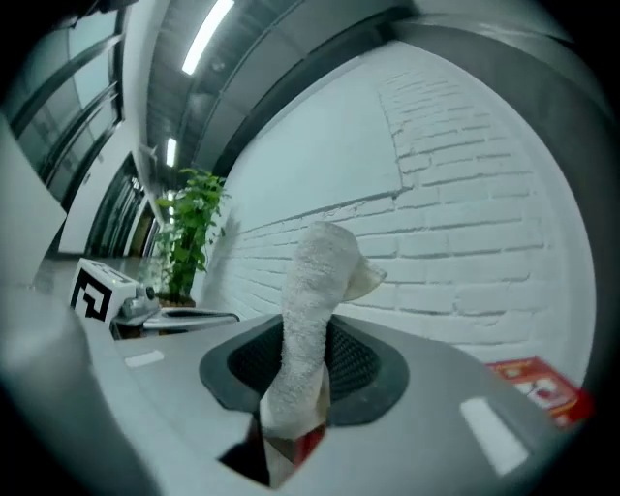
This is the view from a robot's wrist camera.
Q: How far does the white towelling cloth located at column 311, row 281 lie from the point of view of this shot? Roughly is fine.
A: Maybe 93 mm.
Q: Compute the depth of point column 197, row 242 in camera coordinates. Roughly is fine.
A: Maybe 1052 mm.
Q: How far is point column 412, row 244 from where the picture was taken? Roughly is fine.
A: Looks like 307 mm.
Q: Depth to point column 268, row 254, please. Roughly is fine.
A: Estimated at 704 mm.
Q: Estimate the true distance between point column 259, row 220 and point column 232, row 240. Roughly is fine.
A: About 446 mm apart.
